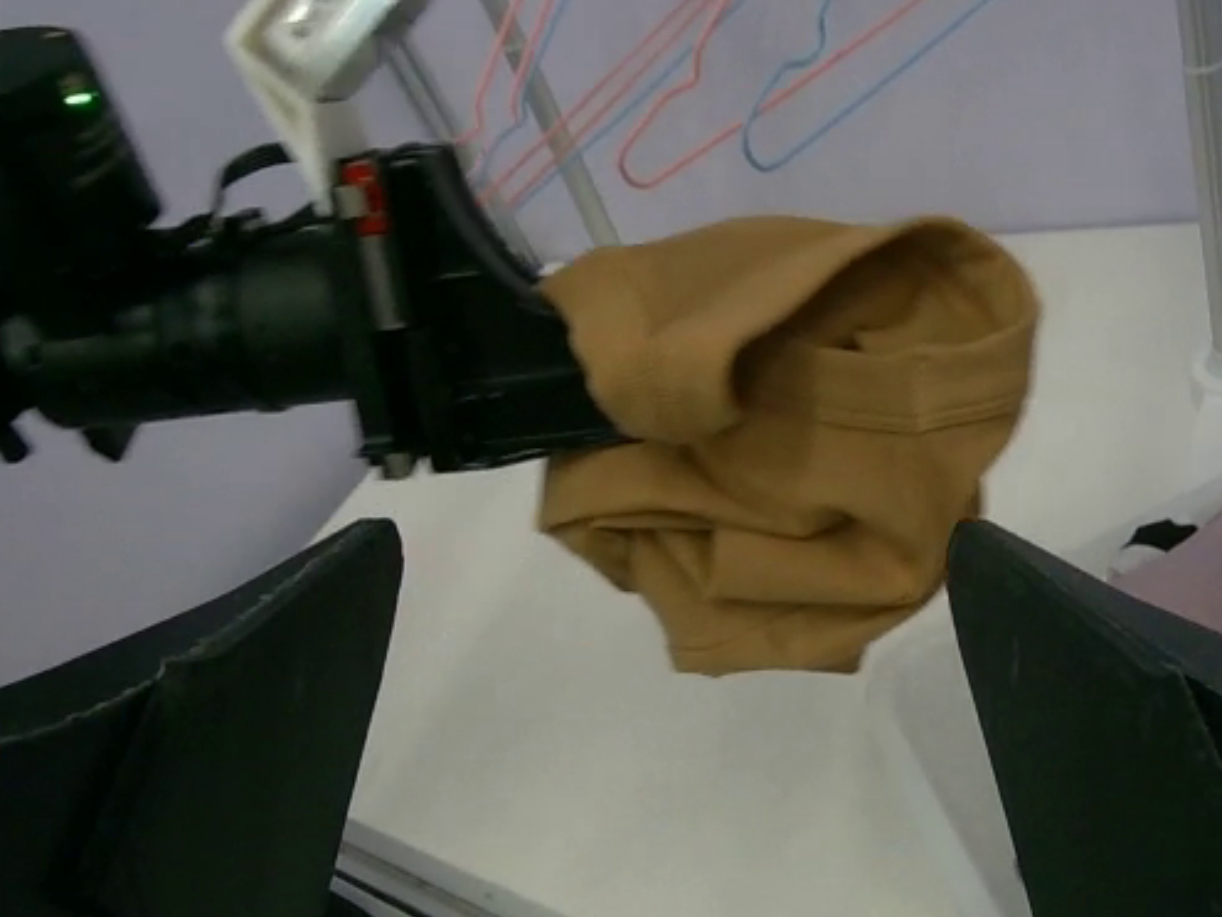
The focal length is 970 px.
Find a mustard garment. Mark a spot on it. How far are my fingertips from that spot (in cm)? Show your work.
Where the fingertips would meet: at (670, 541), depth ~ 14.9 cm
Mustard garment: at (816, 380), depth ~ 27.5 cm
Forward = object depth - fingertip depth = 27.5 - 14.9 = 12.6 cm
Right of the fingertips ~ 4.0 cm
Down from the fingertips ~ -2.9 cm
Total distance = sqrt(forward**2 + right**2 + down**2) = sqrt(12.6**2 + 4.0**2 + (-2.9)**2) = 13.5 cm
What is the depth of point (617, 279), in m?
0.280
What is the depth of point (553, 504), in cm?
31.4
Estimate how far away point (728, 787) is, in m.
0.615
